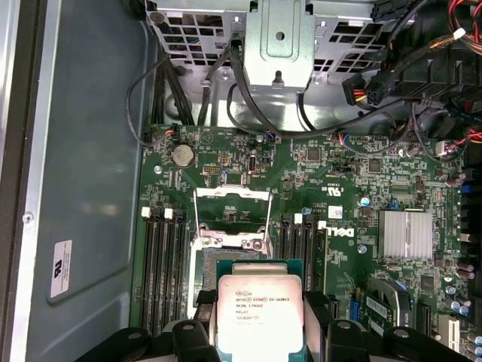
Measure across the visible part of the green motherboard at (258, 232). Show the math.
True span ≈ 29.9 cm
Opposite edges: (137, 229), (457, 238)
Span in the image = √((457 - 137)² + (238 - 229)²) = 320 px
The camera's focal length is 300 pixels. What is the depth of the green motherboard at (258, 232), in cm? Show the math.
Depth = focal length × true span / span in the image = 300 × 29.9 / 320 = 28.0 cm
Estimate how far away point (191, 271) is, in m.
0.27
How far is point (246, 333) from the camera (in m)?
0.14
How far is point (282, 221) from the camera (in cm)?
27.4
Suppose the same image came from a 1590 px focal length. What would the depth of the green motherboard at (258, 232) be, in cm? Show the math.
Depth = focal length × true span / span in the image = 1590 × 29.9 / 320 = 148.6 cm
